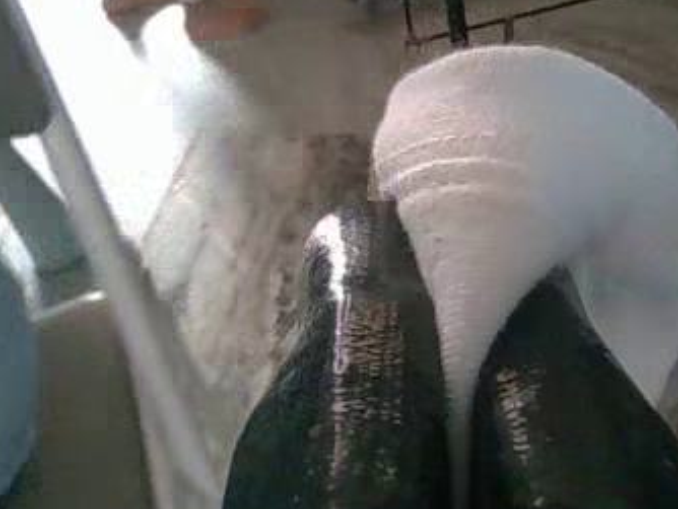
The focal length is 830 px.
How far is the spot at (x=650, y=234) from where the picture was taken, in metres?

Measured from the camera, the spot at (x=650, y=234) is 0.10 m away.

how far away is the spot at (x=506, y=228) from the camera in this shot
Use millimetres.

Along the camera's viewing axis, the spot at (x=506, y=228) is 70 mm out.

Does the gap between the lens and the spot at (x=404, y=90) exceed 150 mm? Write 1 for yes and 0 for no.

0

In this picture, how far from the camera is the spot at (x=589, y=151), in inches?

The spot at (x=589, y=151) is at a depth of 3 in.

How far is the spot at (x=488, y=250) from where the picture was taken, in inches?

The z-distance from the camera to the spot at (x=488, y=250) is 3 in.

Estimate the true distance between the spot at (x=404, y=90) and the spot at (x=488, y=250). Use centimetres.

Going straight from the spot at (x=404, y=90) to the spot at (x=488, y=250) covers 4 cm.

